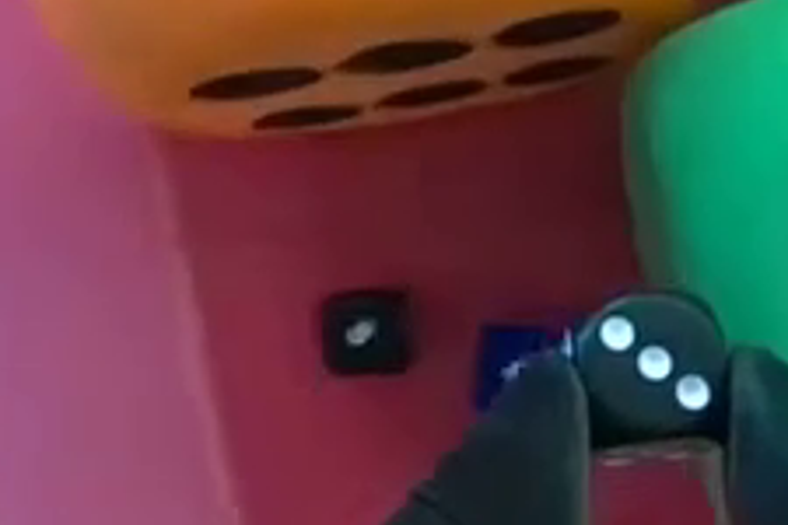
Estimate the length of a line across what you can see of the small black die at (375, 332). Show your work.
Actual size ≈ 1.5 cm
Opposite edges: (320, 332), (411, 332)
Size in the image = 411 - 320 = 91 px
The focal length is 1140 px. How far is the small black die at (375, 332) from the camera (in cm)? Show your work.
Depth = focal length · actual size / size in the image = 1140 · 1.5 / 91 = 18.8 cm
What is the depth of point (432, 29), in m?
0.132
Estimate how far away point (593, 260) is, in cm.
19.5
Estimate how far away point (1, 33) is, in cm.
19.6
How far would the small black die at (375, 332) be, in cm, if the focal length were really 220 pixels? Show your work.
Depth = focal length · actual size / size in the image = 220 · 1.5 / 91 = 3.6 cm
